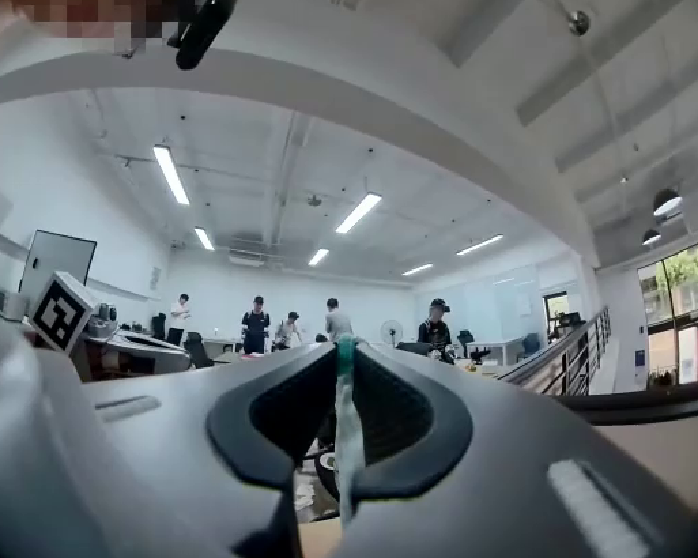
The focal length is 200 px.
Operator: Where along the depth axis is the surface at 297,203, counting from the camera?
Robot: approx. 391 cm
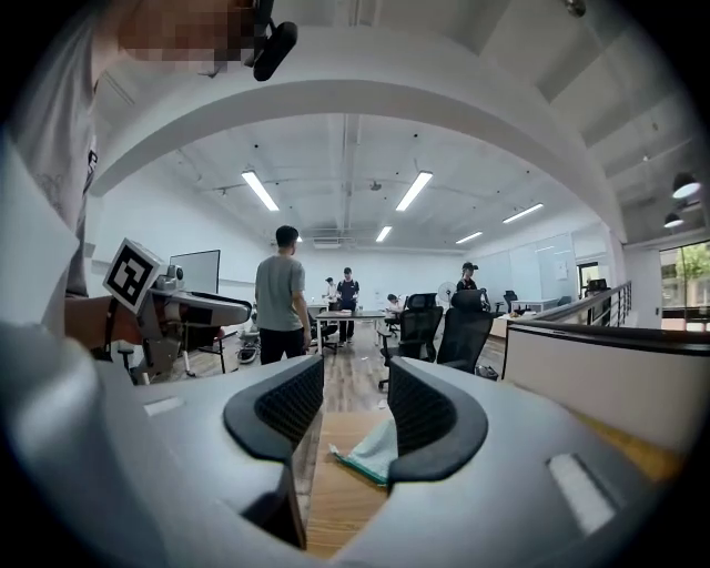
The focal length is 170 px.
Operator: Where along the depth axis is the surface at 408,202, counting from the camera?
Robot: approx. 299 cm
